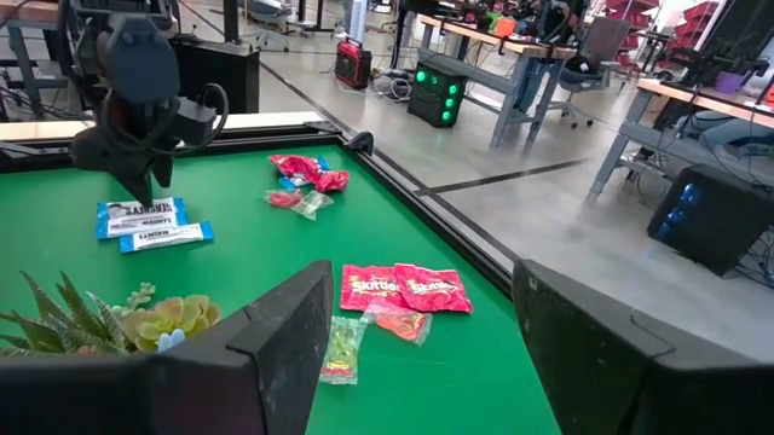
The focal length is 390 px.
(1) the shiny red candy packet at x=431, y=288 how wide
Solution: 7.6 cm
